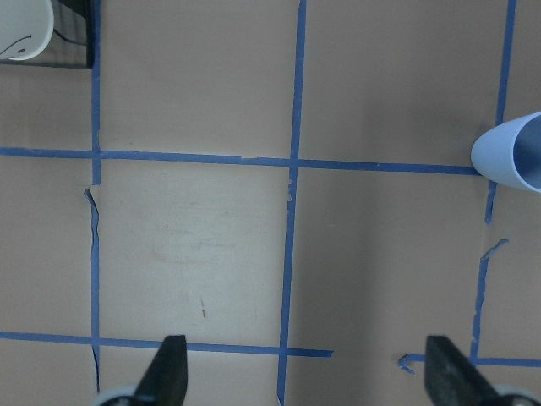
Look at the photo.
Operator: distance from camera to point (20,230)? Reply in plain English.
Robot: 49.0 centimeters, roughly.
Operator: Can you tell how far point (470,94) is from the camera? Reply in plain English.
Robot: The camera is 46.4 centimeters from point (470,94).
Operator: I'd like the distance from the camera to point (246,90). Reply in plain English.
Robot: I'd estimate 46.8 centimeters.
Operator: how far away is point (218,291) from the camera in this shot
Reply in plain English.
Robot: Around 49.4 centimeters.
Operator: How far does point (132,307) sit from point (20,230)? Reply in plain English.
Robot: Estimated: 16.9 centimeters.
